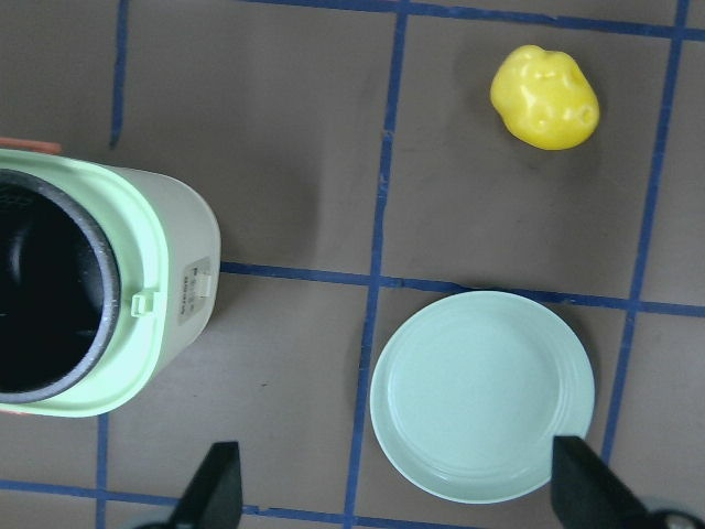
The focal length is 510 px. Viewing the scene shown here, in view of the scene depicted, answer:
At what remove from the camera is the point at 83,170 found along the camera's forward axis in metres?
0.30

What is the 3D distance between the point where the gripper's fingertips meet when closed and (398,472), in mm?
371

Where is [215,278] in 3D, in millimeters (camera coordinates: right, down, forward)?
(-124, 15, 438)

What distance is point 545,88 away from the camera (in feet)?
1.33

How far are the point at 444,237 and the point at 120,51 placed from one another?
335mm

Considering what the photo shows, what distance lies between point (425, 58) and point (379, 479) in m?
0.40

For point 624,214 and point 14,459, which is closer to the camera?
point 624,214

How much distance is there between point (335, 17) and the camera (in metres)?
0.44

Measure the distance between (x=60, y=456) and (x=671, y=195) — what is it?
2.079 ft

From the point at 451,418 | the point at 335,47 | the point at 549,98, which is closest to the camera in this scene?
the point at 549,98

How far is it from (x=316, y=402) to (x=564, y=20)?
412mm

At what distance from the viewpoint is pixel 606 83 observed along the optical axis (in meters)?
0.45

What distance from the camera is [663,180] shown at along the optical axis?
1.494 feet

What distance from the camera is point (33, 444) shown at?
1.650 feet

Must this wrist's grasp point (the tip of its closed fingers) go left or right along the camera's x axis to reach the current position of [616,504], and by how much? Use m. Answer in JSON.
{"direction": "right", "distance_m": 0.046}

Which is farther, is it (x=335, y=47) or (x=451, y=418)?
(x=451, y=418)

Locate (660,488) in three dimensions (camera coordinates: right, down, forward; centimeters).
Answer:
(29.4, 22.2, 49.4)

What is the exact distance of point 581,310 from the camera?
18.62 inches

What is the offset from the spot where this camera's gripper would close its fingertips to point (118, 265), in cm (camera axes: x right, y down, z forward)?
(-15.3, -5.8, 14.1)

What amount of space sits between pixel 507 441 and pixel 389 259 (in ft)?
0.68

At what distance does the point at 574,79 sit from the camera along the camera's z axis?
0.41 metres

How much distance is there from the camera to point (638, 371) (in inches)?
18.86

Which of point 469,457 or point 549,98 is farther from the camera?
point 469,457

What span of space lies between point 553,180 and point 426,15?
18.3 cm

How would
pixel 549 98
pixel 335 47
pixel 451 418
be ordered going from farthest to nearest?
1. pixel 451 418
2. pixel 335 47
3. pixel 549 98

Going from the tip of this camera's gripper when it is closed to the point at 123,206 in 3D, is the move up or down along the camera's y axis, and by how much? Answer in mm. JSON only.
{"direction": "up", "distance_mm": 91}

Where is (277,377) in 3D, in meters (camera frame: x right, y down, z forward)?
(-0.079, 0.112, 0.489)
